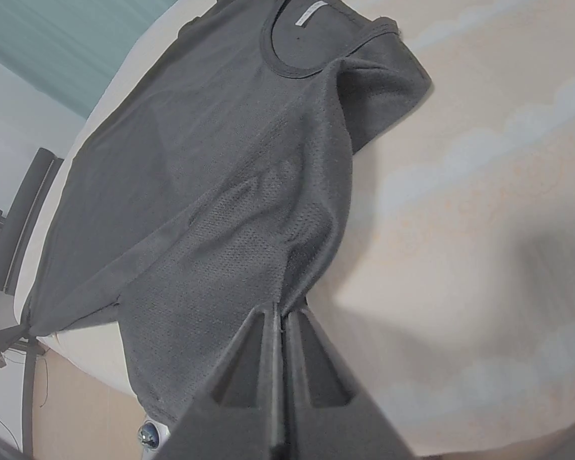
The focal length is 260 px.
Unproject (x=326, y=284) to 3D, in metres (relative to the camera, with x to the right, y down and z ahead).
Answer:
(0.016, 0.022, 0.107)

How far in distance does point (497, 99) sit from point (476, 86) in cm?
1.2

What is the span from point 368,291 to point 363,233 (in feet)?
0.07

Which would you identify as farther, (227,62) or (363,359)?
(227,62)

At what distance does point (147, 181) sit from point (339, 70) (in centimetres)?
19.8

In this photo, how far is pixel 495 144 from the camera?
0.270 feet

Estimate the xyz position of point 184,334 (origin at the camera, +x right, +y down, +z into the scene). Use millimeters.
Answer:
(-51, 54, 125)

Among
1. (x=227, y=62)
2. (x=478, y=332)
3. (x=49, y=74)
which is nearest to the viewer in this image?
(x=478, y=332)

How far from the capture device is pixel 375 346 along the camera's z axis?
0.09 meters

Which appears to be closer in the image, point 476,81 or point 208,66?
point 476,81

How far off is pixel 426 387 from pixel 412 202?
67mm

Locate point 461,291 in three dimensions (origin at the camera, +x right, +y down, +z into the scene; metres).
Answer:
(0.058, 0.023, 0.079)

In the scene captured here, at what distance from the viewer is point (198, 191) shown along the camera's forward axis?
0.18 metres

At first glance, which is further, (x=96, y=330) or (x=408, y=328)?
(x=96, y=330)

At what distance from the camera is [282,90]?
0.16m

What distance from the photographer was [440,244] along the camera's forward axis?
3.44 inches

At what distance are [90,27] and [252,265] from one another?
2238mm

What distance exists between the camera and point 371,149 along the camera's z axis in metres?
0.11

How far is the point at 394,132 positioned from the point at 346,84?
0.03 meters

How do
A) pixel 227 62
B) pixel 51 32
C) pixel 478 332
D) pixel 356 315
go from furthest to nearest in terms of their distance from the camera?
pixel 51 32 → pixel 227 62 → pixel 356 315 → pixel 478 332

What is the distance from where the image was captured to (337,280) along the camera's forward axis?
4.16 inches

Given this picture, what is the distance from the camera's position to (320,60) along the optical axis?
0.492 feet

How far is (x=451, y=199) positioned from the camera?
0.09 m
